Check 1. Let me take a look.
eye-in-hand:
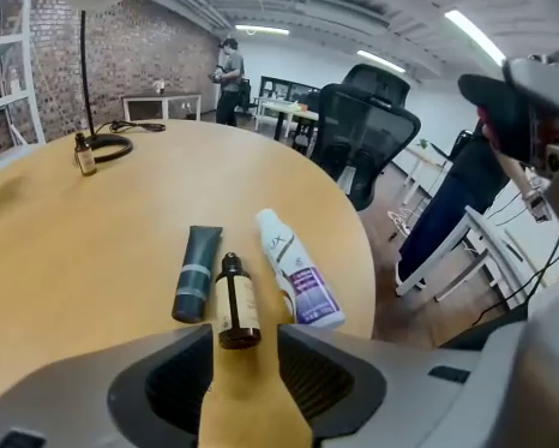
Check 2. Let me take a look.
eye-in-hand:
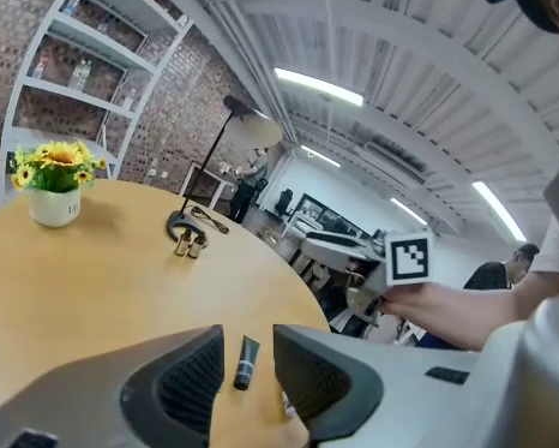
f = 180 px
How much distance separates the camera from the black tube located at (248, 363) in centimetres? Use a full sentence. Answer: Seen from the camera, the black tube located at (248, 363) lies at a depth of 25.5 centimeters.
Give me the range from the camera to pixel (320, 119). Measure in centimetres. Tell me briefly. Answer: Pixel (320, 119) appears at a camera distance of 410.9 centimeters.
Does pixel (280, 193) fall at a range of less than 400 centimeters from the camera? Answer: no
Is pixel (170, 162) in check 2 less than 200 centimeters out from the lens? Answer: no
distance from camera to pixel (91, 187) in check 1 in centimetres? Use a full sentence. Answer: Looking through the camera, pixel (91, 187) in check 1 is about 20.3 centimeters away.
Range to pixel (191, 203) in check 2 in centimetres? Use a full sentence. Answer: The camera sees pixel (191, 203) in check 2 at a depth of 84.9 centimeters.
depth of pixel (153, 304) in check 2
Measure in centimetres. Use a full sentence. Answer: Looking through the camera, pixel (153, 304) in check 2 is about 26.0 centimeters away.
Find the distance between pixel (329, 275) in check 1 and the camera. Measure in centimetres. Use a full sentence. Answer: The distance between the lens and pixel (329, 275) in check 1 is 20.3 centimeters.
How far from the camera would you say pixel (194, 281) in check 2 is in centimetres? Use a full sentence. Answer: In camera coordinates, pixel (194, 281) in check 2 has a depth of 38.3 centimeters.
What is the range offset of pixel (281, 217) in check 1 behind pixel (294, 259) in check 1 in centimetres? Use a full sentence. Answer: Relative to the camera, pixel (281, 217) in check 1 is deeper than pixel (294, 259) in check 1 by 10.5 centimeters.
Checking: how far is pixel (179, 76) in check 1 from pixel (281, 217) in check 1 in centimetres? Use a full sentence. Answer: Pixel (179, 76) in check 1 and pixel (281, 217) in check 1 sit about 454.8 centimeters from each other.
